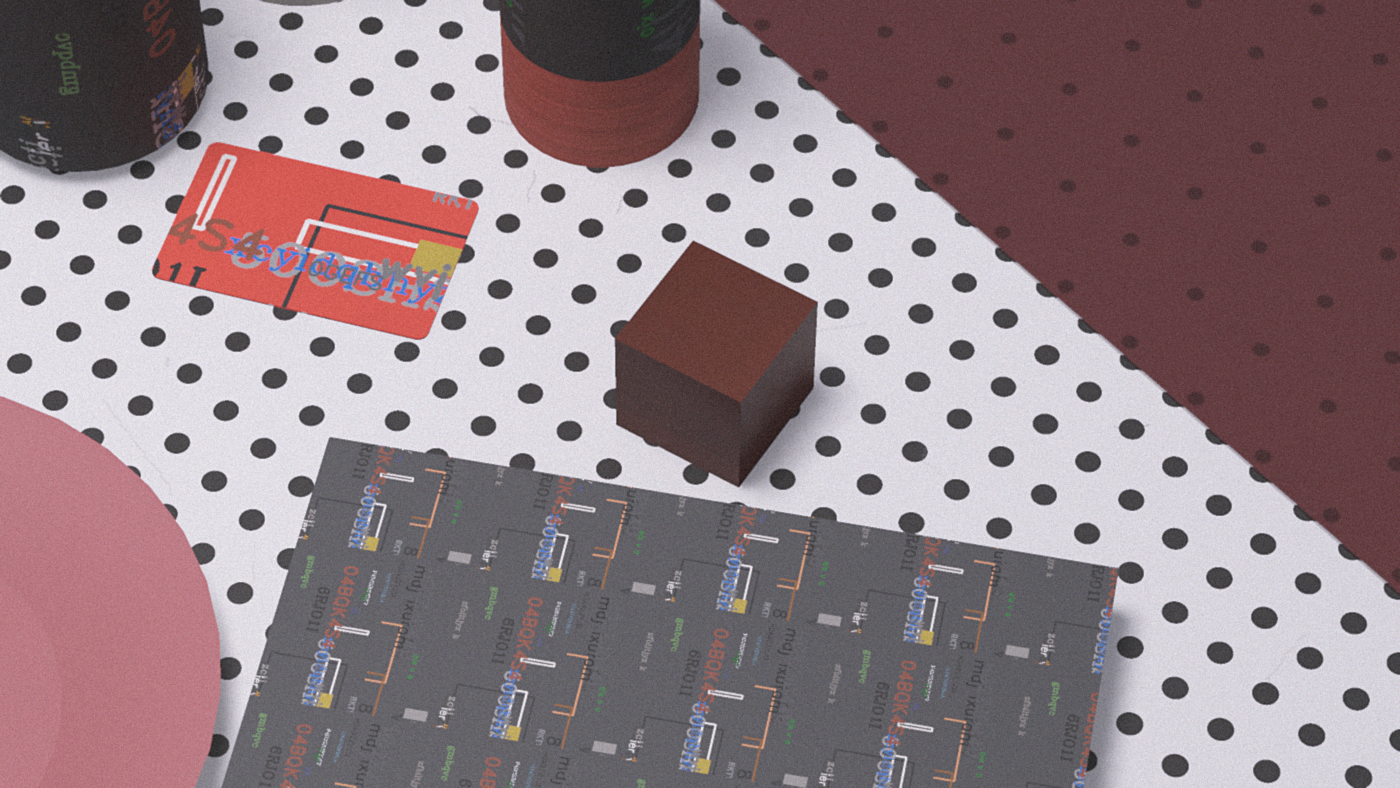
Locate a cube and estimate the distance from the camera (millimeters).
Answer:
(715, 363), 1139 millimeters

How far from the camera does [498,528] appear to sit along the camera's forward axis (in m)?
1.13

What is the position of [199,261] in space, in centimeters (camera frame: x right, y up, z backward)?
(-14.8, 3.9, -121.0)

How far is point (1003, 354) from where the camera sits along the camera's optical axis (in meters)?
1.19

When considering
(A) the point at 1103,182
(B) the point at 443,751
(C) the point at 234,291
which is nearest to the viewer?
(B) the point at 443,751

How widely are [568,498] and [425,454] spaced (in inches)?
1.69

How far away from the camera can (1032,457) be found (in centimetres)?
117.2

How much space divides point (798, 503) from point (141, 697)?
194 mm

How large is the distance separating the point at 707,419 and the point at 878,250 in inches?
3.89

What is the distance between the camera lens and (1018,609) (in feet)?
3.66

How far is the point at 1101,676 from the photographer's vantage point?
110.2cm

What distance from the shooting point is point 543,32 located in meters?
1.19

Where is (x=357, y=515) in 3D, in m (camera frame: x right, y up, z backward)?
(-0.095, -0.034, -1.131)

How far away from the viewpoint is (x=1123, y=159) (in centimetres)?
241.3

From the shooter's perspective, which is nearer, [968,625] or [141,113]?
[968,625]

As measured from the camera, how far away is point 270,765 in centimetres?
108.4

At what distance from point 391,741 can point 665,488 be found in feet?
0.41

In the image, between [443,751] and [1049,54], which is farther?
[1049,54]
